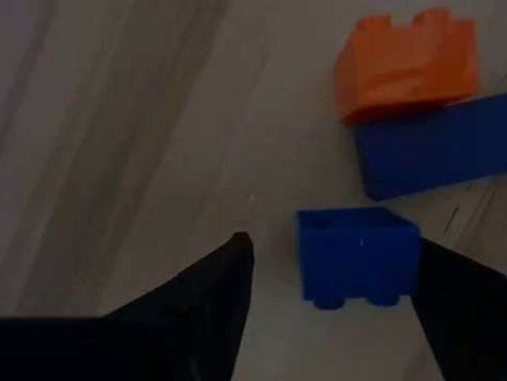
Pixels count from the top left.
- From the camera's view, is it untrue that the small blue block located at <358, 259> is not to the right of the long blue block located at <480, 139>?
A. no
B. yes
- A.
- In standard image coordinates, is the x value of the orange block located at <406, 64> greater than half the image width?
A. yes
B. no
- A.
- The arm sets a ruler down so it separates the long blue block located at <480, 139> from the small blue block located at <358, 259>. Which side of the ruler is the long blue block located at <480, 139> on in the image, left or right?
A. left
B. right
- B.
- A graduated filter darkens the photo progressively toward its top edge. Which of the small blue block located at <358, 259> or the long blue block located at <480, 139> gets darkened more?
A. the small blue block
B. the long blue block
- B.
